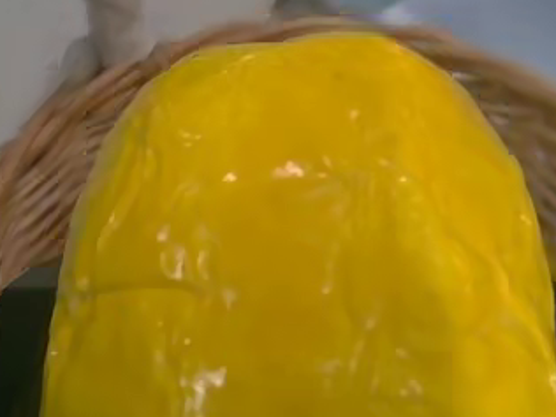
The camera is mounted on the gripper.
is the camera less than 5 cm away from point 488,155 Answer: nope
What's the camera depth reading for point 127,48 (centimetres)? Answer: about 23 cm
What is the distance between point 391,241 and point 127,48, measured point to point (centimetres)? Answer: about 19 cm
Estimate the true distance between point 387,402 and point 314,182. Give it in centimetres. Answer: about 2 cm
How far does the camera sit from point 460,312 (centimetres)? Answer: about 6 cm
Between point 460,312 and point 488,155, what's the distance (centimetres)? Answer: about 2 cm
How far is point 314,182 from where the picture was taken (centimetres)? Answer: about 6 cm
I'd like the distance from the camera to point 389,152. Give it in centimetres. Answer: about 6 cm
